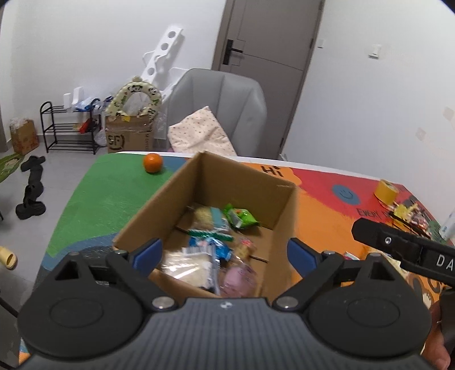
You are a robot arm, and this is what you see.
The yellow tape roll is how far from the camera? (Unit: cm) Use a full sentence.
From the viewpoint of this photo, the yellow tape roll is 52.5 cm away.

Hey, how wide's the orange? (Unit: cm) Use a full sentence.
The orange measures 4.4 cm across.

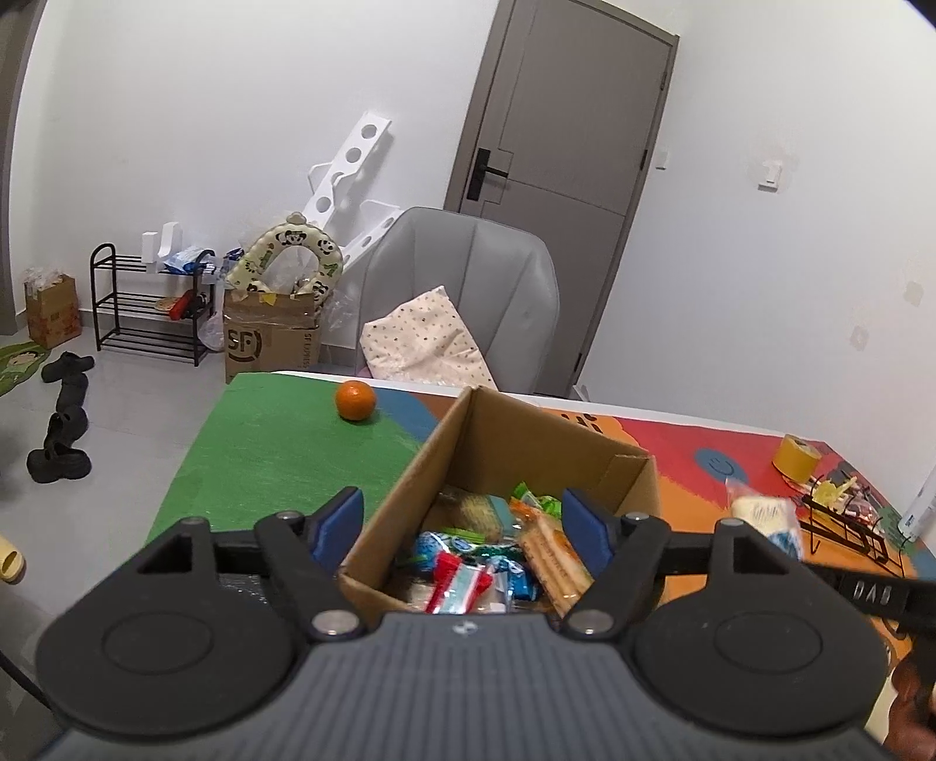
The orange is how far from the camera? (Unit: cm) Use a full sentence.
From the viewpoint of this photo, the orange is 43.6 cm away.

